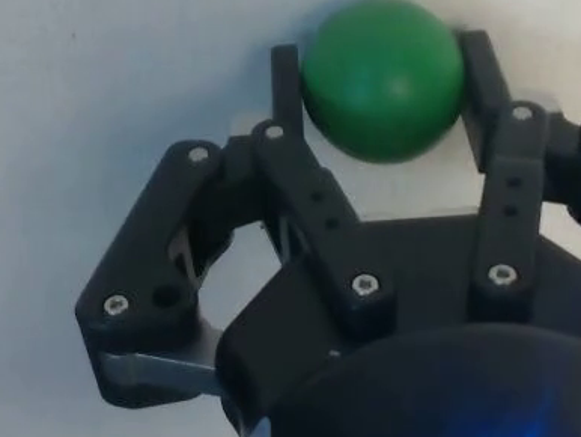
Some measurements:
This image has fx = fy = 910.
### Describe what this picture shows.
A black robotic gripper has a smooth green ball between its two fingers, above a pale surface.

### Guess how far the green ball seen at [381, 77] is from the lens. (in cm) Leave out the unit.
23.4

### What's the depth to pixel [11, 235] (cm)? Leave out the unit.
31.8

### Can you tell how far pixel [115, 33] is from the camera (cm)? Leave out the unit.
26.2

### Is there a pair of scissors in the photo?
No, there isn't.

### Estimate the distance between the camera and pixel [374, 204]. (in cm) Leave out the unit.
30.2

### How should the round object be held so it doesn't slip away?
Grip it evenly around its middle.

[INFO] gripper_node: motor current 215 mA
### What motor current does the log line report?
The log line reports a motor current of 215 mA.

